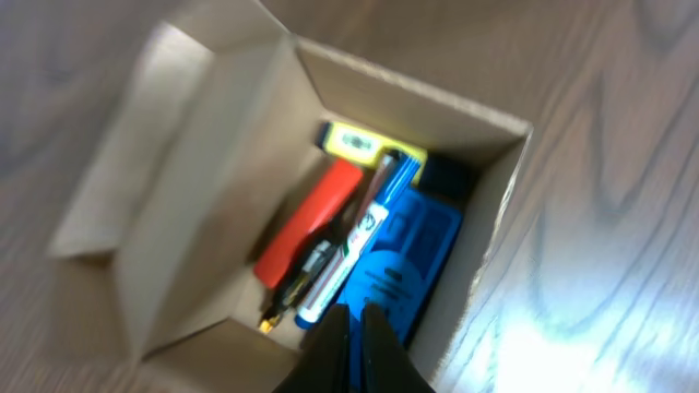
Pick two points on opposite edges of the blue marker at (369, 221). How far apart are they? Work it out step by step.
Physical span ≈ 13.7 cm
Edges: (300, 327), (412, 157)
Span in pixels = √((412 − 300)² + (327 − 157)²) = 204 px
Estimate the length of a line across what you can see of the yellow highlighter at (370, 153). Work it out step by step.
Physical span ≈ 2.6 cm
Edges: (366, 166), (377, 133)
Span in pixels = √((377 − 366)² + (166 − 133)²) = 35 px
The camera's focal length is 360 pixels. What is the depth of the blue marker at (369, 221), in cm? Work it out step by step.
Depth = focal length × physical span ÷ span in pixels = 360 × 13.7 ÷ 204 = 24.2 cm
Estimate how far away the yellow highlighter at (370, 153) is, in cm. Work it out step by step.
Depth = focal length × physical span ÷ span in pixels = 360 × 2.6 ÷ 35 = 26.7 cm
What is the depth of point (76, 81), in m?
0.316
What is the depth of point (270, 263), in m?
0.238
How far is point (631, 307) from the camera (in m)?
0.249
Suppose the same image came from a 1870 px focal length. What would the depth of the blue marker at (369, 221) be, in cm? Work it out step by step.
Depth = focal length × physical span ÷ span in pixels = 1870 × 13.7 ÷ 204 = 125.6 cm
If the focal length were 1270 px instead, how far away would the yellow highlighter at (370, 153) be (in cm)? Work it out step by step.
Depth = focal length × physical span ÷ span in pixels = 1270 × 2.6 ÷ 35 = 94.3 cm
